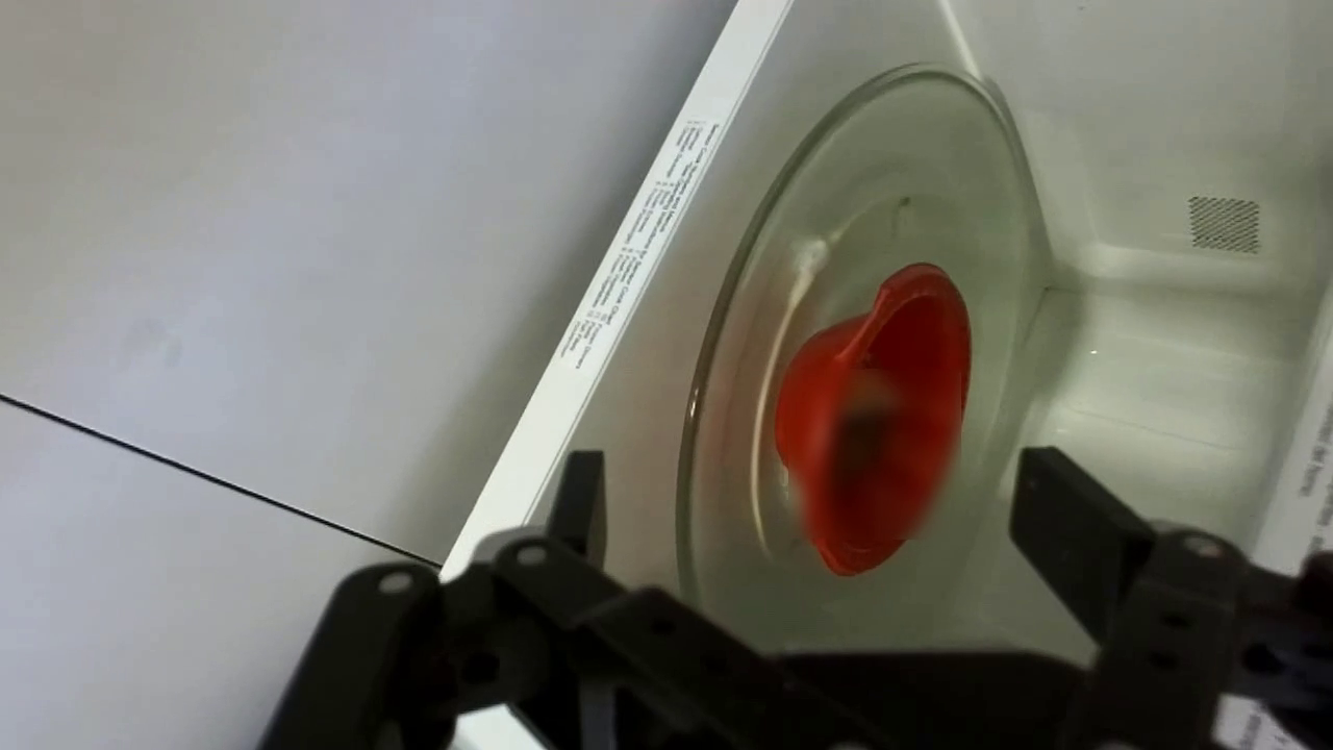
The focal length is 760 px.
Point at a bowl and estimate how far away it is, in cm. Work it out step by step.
Position in the image: (816, 379)
Edge pixels: (837, 574), (897, 272)
Apparent size = √((897 - 837)² + (574 - 272)²) = 308 px
Actual size ≈ 13.8 cm
Depth = focal length × actual size / apparent size = 760 × 13.8 / 308 = 34.1 cm
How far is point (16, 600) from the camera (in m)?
0.237
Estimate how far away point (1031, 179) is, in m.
0.514
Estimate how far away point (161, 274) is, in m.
0.242
